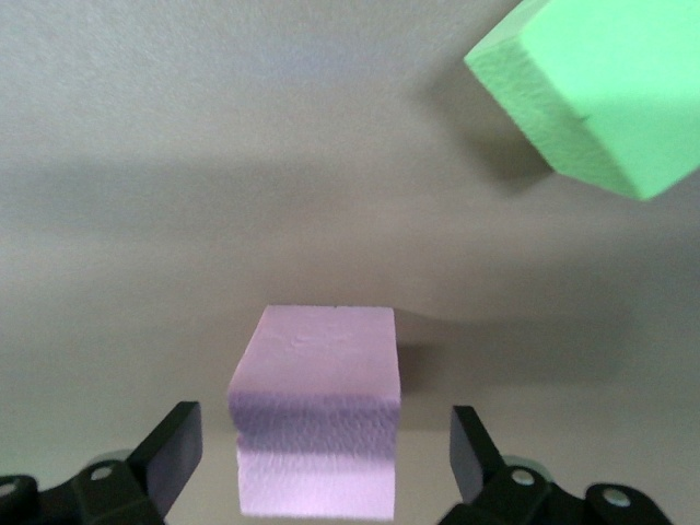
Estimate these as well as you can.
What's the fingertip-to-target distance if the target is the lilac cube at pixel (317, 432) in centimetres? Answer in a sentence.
Right now, the lilac cube at pixel (317, 432) is 2.4cm from the gripper tips.

